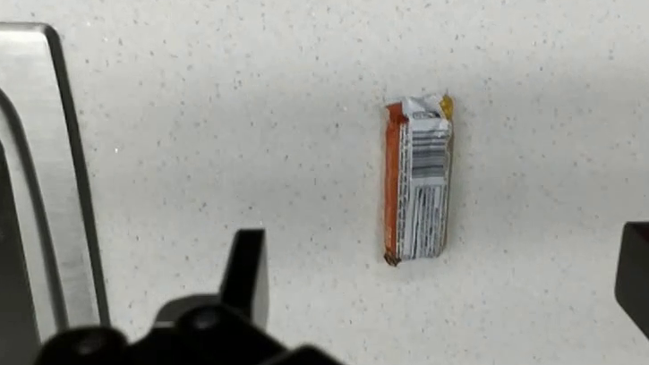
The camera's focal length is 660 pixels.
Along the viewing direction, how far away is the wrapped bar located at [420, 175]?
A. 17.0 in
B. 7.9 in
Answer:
A. 17.0 in
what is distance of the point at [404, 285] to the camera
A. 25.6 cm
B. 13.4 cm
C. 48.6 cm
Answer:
C. 48.6 cm
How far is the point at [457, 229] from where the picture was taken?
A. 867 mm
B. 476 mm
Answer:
B. 476 mm
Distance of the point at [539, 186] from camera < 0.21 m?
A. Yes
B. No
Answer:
B. No
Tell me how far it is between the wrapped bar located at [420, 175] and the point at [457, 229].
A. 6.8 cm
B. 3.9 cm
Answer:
A. 6.8 cm
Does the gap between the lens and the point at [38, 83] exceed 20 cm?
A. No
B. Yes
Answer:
B. Yes
